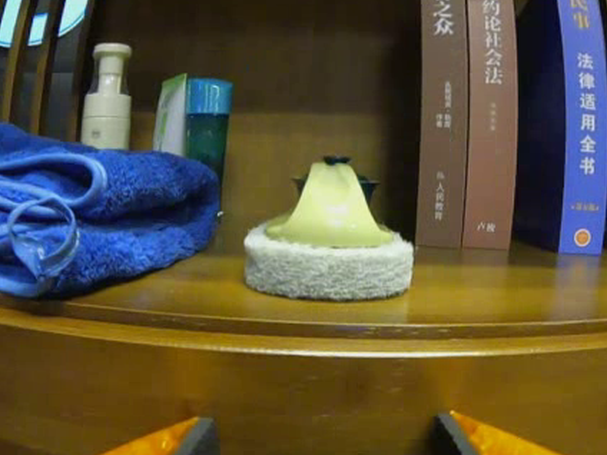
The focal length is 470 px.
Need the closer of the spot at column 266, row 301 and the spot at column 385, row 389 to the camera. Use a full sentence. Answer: Comparing the spot at column 266, row 301 and the spot at column 385, row 389, the smaller distance from the camera belongs to the spot at column 385, row 389.
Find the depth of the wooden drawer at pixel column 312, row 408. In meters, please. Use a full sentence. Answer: From the lens, the wooden drawer at pixel column 312, row 408 is about 0.132 m away.
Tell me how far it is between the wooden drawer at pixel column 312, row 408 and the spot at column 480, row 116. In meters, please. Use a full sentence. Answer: In the real scene, the wooden drawer at pixel column 312, row 408 and the spot at column 480, row 116 are separated by 0.273 m, point to point.
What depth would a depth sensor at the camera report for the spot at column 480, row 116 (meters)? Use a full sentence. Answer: From the lens, the spot at column 480, row 116 is about 0.317 m away.
